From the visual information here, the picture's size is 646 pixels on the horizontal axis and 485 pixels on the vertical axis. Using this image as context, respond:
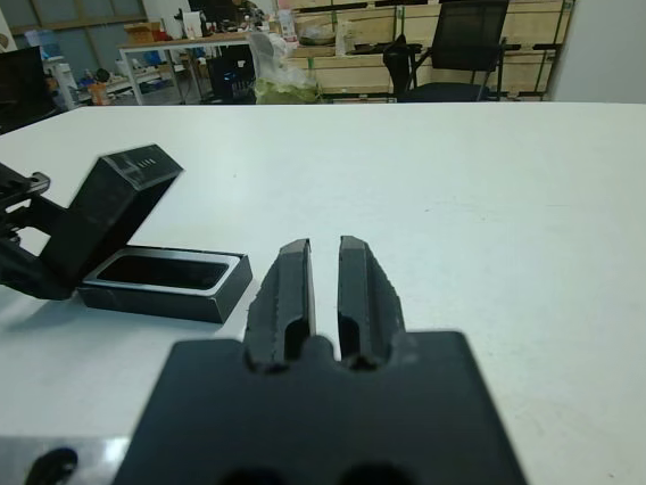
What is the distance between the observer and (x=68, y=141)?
0.602 metres

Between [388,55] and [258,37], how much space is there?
957 millimetres

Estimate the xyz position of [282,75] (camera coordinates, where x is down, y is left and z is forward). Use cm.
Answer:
(-116.7, 28.2, 243.4)

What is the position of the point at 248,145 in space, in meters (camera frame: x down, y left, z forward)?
(-0.145, 0.112, 0.515)

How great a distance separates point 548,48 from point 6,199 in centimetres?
287.4

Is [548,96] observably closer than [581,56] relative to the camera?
No

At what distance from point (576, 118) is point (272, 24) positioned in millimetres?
2659

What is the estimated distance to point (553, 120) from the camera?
1.677 feet

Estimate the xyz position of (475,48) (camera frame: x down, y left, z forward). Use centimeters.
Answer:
(-112.4, -88.8, 200.0)

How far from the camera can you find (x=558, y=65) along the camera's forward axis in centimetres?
218.0

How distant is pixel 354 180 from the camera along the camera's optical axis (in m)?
0.387

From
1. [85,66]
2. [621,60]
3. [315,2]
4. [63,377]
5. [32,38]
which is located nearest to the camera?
[63,377]

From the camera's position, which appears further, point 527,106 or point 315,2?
point 315,2

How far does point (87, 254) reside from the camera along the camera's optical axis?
0.220 m

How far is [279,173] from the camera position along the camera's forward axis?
419mm

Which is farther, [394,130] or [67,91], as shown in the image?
[67,91]

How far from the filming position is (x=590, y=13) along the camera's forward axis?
1.841 metres

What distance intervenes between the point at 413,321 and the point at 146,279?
7.07 inches

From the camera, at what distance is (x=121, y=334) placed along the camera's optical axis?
216 mm

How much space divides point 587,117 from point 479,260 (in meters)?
0.429

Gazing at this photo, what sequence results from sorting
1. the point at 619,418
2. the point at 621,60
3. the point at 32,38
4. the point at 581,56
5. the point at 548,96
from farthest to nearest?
the point at 32,38 > the point at 548,96 > the point at 581,56 > the point at 621,60 > the point at 619,418

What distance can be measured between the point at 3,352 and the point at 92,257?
0.260 ft

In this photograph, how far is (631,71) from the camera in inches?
66.28
